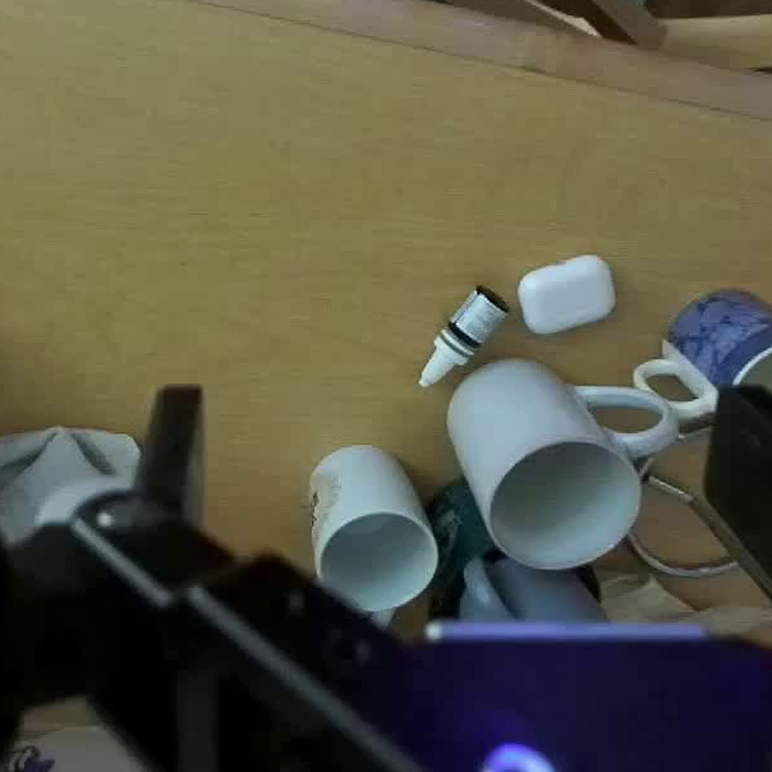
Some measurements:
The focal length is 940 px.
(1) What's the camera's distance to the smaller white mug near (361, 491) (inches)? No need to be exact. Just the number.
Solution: 23
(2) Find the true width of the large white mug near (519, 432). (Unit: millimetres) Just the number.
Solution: 109
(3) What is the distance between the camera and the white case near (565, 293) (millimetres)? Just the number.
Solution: 575
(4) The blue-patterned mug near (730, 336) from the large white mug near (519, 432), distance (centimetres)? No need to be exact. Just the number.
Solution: 15
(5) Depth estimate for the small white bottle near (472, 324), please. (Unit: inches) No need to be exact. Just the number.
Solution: 23
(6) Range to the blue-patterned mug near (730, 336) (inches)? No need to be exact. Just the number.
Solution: 22
